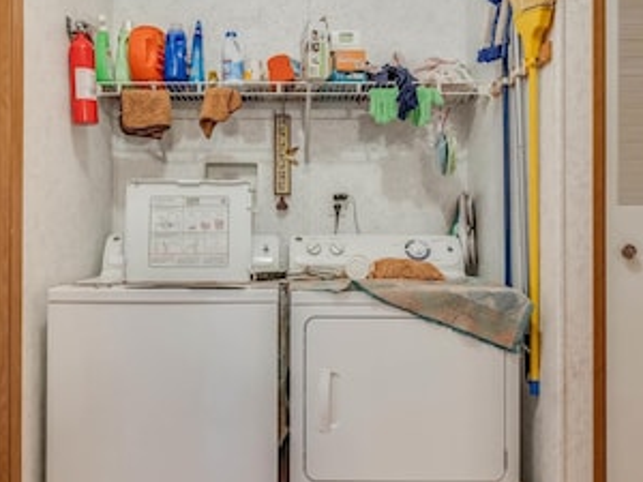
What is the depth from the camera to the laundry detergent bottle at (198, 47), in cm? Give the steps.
Edges: (196, 20), (199, 82)
True size across the view ≈ 24.5 cm
Size in the image = √((199 − 196)² + (82 − 20)²) = 62 px
Focal length ≈ 630 px
Depth = focal length × true size / size in the image = 630 × 24.5 / 62 = 249.0 cm
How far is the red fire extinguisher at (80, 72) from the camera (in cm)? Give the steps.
Edges: (79, 21), (85, 125)
True size across the view ≈ 36.6 cm
Size in the image = √((85 − 79)² + (125 − 21)²) = 104 px
Depth = focal length × true size / size in the image = 630 × 36.6 / 104 = 221.7 cm
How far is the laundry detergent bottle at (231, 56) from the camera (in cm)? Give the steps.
Edges: (232, 30), (232, 82)
True size across the view ≈ 20.7 cm
Size in the image = 82 − 30 = 52 px
Depth = focal length × true size / size in the image = 630 × 20.7 / 52 = 250.8 cm
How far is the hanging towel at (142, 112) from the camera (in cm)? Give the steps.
Edges: (119, 111), (172, 111)
True size across the view ≈ 19.9 cm
Size in the image = 172 − 119 = 53 px
Depth = focal length × true size / size in the image = 630 × 19.9 / 53 = 236.5 cm
